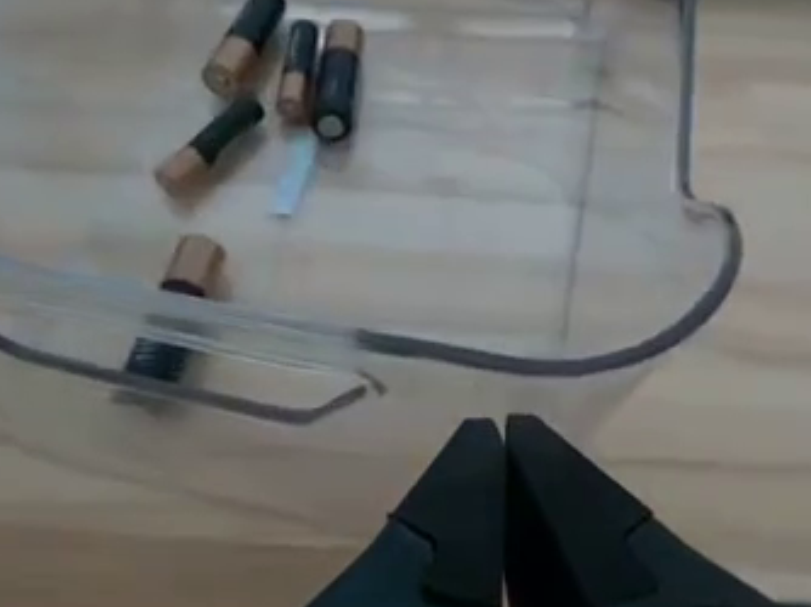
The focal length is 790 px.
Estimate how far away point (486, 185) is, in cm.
25.6
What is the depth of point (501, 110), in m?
0.277
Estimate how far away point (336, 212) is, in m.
0.249
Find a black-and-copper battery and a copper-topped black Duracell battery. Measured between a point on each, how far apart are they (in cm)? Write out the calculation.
Black-and-copper battery: pixel (231, 66), depth ≈ 27.2 cm
Copper-topped black Duracell battery: pixel (183, 168), depth ≈ 25.3 cm
Difference across the image ≈ 4.0 cm
Depth difference = 27.2 - 25.3 = 1.9 cm
Total distance = √(difference across the image² + depth difference²) = √(4.0² + 1.9²) = 4.4 cm
